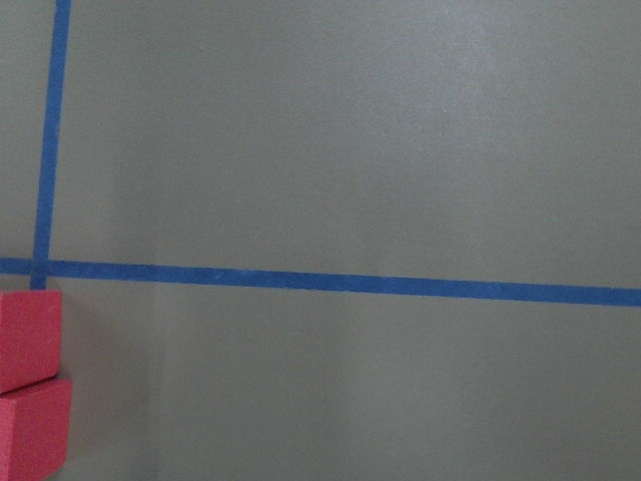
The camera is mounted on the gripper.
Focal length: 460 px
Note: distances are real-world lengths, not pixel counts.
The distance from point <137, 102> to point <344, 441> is twenty-four centimetres.
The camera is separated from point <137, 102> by twenty-eight centimetres.
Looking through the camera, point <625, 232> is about twenty-seven centimetres away.
